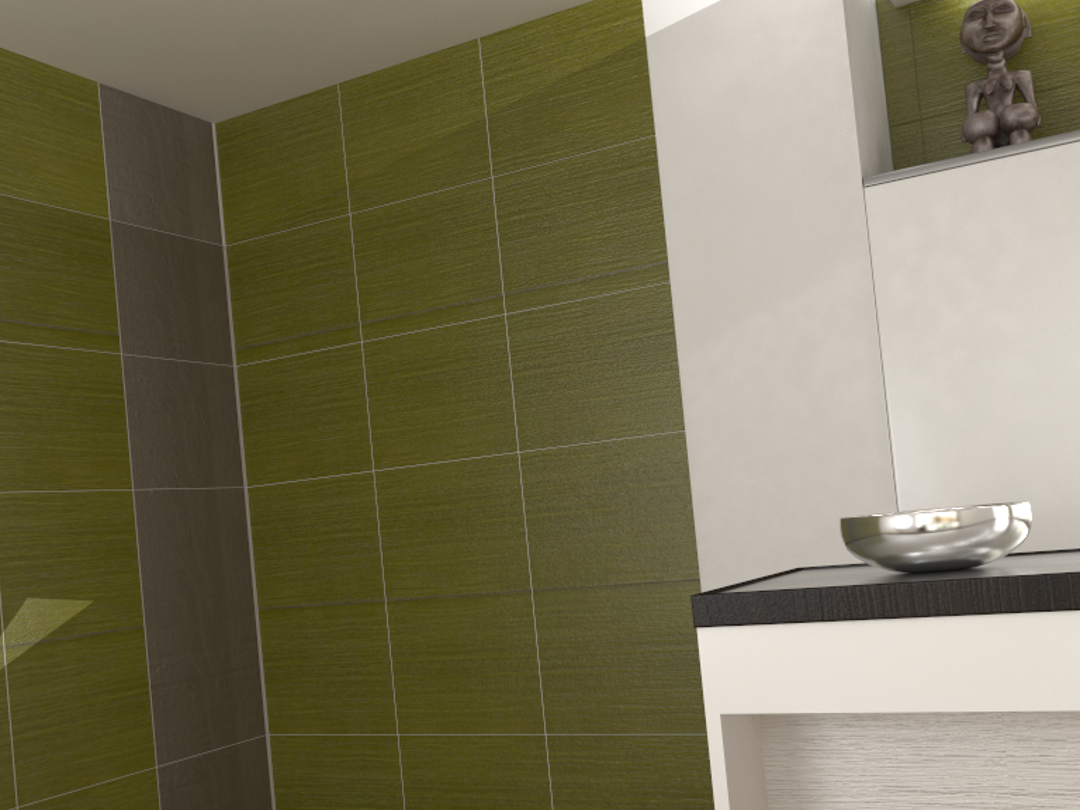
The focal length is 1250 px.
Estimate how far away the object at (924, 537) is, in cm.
216.9
